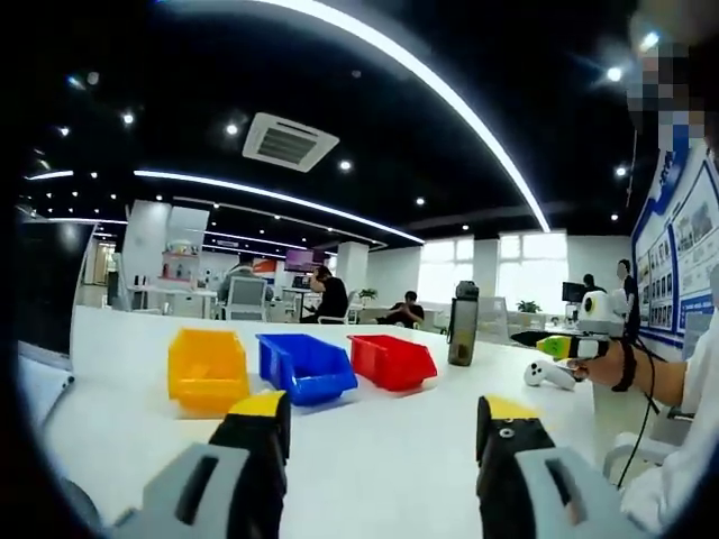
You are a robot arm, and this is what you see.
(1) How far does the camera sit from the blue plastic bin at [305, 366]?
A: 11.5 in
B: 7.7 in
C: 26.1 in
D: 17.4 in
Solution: D
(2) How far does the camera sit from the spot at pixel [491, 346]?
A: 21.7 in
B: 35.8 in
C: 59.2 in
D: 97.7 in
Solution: B
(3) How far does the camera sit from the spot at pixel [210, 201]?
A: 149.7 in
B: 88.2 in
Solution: A
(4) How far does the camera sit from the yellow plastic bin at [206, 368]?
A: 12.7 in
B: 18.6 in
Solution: A
